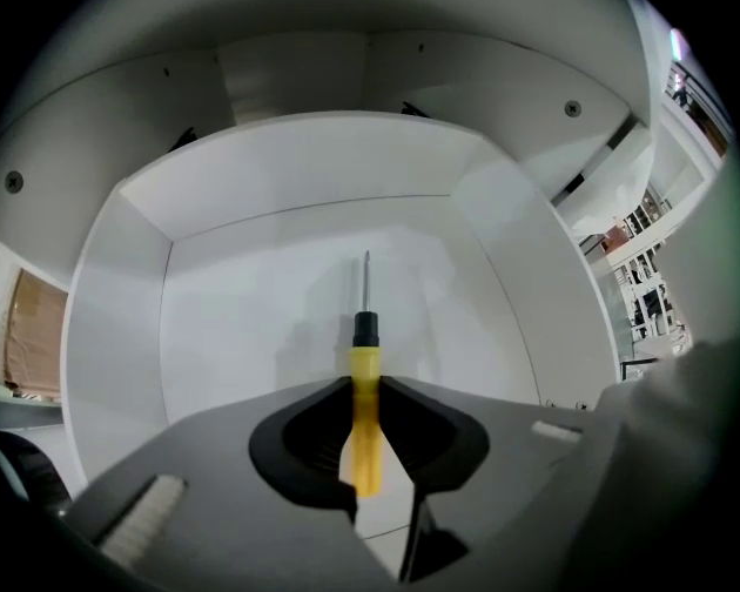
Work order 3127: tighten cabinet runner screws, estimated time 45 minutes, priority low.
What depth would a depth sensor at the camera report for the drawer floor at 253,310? Roughly 11.0 centimetres from the viewpoint.
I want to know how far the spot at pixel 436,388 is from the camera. Close to 11.1 centimetres.
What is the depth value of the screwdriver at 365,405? Looks like 9.6 centimetres.
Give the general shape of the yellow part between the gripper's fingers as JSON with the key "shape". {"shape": "cylindrical"}
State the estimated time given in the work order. 45 minutes
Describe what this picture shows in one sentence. A gripper with black fingers holds a yellow and black screwdriver over an open white drawer.
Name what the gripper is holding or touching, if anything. a screwdriver
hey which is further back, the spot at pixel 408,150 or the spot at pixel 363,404 The spot at pixel 408,150 is the farther one.
